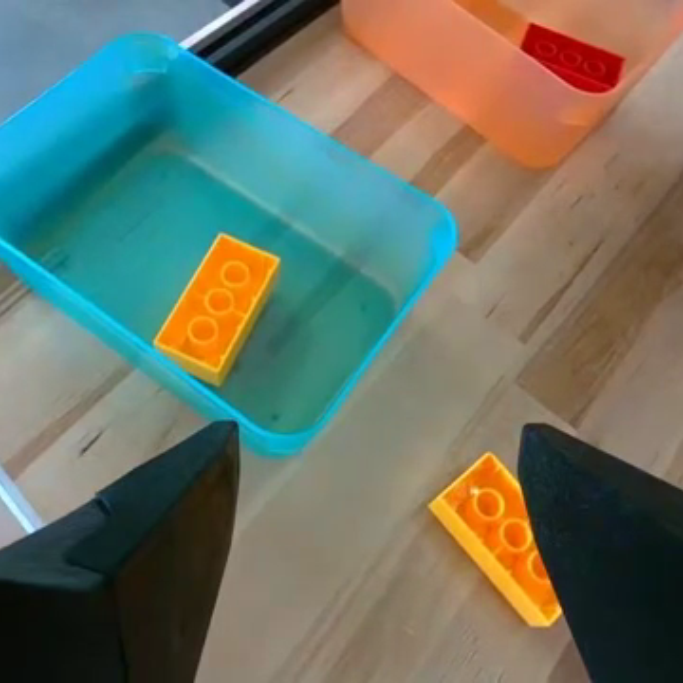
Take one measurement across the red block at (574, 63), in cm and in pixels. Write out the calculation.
True span ≈ 6.5 cm
Edges: (521, 43), (619, 80)
Span in the image = √((619 − 521)² + (80 − 43)²) = 105 px
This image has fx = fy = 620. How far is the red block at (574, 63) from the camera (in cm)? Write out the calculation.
Depth = focal length × true span ÷ span in the image = 620 × 6.5 ÷ 105 = 38.4 cm
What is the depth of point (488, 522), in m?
0.26
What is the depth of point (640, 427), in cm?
30.1
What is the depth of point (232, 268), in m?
0.29
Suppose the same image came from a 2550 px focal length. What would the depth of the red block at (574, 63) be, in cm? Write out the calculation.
Depth = focal length × true span ÷ span in the image = 2550 × 6.5 ÷ 105 = 157.9 cm
